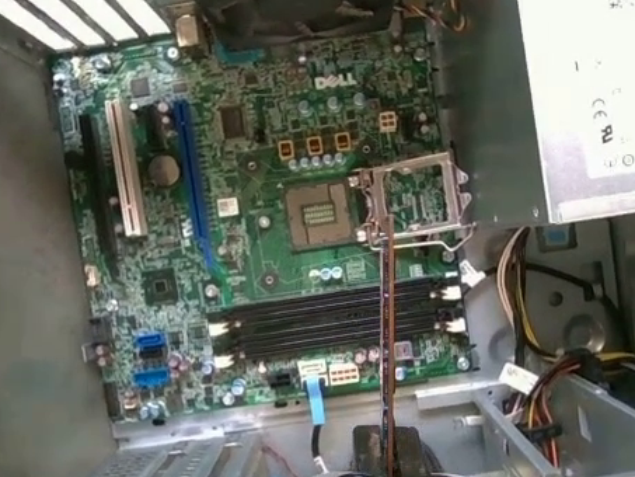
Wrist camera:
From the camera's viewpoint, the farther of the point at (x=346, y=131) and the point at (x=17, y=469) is the point at (x=346, y=131).
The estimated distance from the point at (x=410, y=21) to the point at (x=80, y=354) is 29.8 centimeters.
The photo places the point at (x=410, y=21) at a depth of 36.2 centimeters.
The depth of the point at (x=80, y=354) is 35.1 centimeters.
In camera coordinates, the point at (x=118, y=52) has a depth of 37.2 centimeters.
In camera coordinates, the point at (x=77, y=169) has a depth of 37.0 centimeters.
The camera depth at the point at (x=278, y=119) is 36.7 centimeters.
